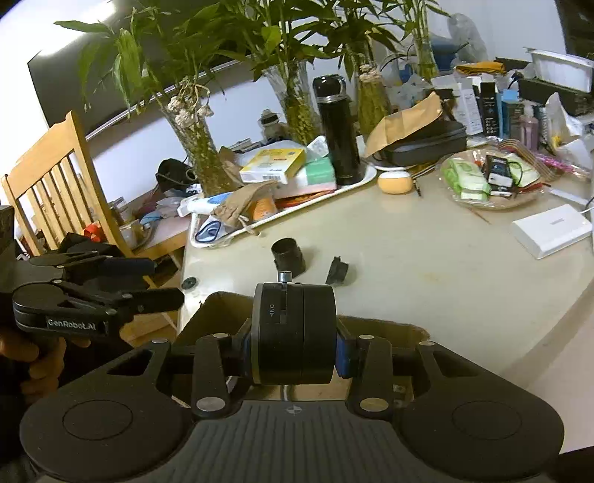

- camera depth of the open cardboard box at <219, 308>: 318 mm.
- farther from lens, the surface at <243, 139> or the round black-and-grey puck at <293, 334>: The surface at <243, 139>.
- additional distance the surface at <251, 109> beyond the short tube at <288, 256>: 660 mm.
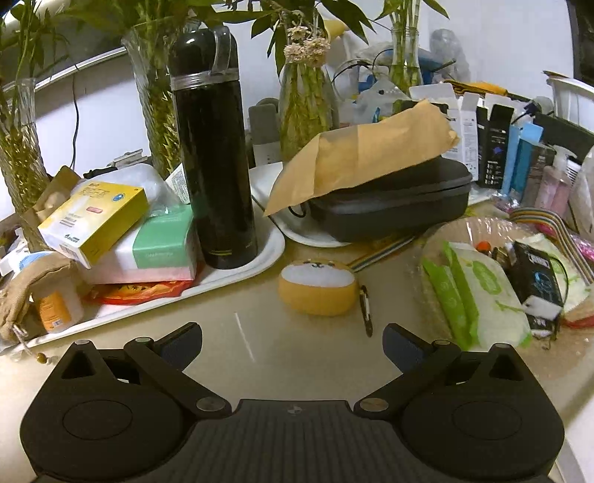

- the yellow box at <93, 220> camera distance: 220 mm.
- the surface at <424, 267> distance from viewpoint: 242 mm.
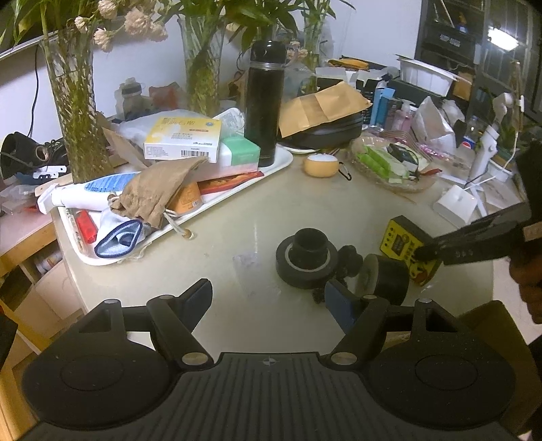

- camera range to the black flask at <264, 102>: 404 mm.
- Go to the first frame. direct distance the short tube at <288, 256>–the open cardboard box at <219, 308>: 126 mm.
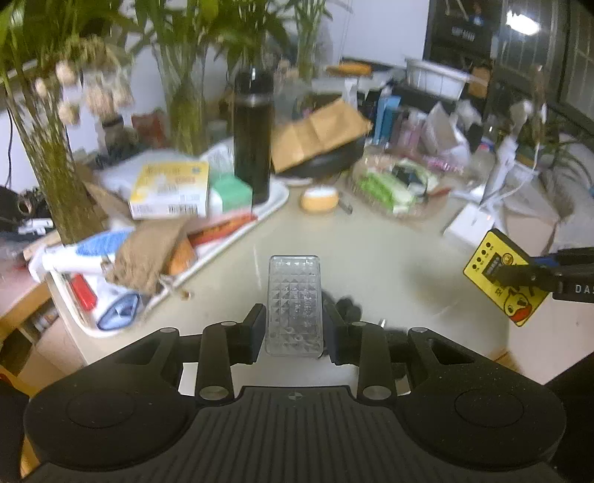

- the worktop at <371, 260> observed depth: 416 mm.
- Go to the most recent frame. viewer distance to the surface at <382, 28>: 1038 mm.
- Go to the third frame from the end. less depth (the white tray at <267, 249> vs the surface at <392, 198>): The surface at <392, 198>.
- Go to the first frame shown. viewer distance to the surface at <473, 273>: 316 mm.
